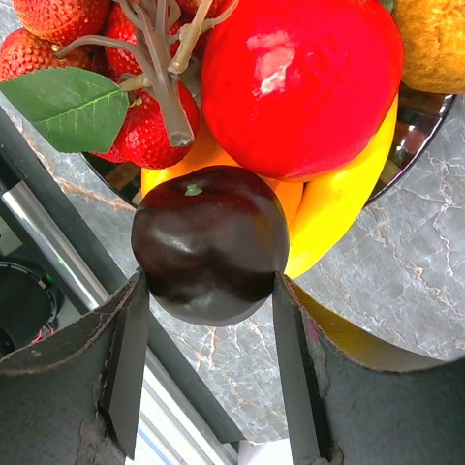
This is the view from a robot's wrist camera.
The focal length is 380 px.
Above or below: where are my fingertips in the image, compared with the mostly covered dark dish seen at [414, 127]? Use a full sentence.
The fingertips appear below the mostly covered dark dish seen at [414, 127] in the image.

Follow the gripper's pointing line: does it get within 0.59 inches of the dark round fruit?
no

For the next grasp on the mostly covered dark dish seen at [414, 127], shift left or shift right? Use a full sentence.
The lateral correction needed for the mostly covered dark dish is to the right.

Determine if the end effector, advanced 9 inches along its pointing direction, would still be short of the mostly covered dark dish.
no

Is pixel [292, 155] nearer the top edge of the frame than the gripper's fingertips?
Yes.

